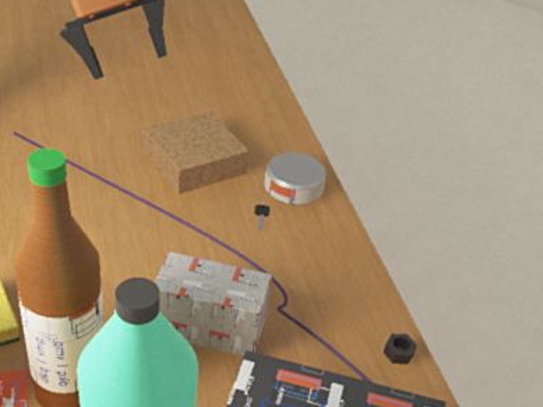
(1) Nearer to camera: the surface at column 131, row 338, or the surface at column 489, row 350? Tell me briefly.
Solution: That's the surface at column 131, row 338.
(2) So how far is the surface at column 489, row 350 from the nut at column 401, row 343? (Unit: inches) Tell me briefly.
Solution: Straight line: 37.0 inches.
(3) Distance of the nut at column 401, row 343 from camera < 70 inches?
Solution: Yep
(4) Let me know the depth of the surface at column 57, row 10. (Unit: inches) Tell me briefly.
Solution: Maybe 58.8 inches.
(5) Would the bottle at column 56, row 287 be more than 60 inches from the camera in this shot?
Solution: Nope
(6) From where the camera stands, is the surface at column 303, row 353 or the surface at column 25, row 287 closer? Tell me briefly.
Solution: The surface at column 25, row 287 is closer to the camera.
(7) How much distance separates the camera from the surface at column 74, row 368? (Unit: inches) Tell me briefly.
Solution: The surface at column 74, row 368 sits about 30.3 inches away.
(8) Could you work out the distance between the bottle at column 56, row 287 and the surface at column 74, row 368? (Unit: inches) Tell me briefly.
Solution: approx 4.5 inches
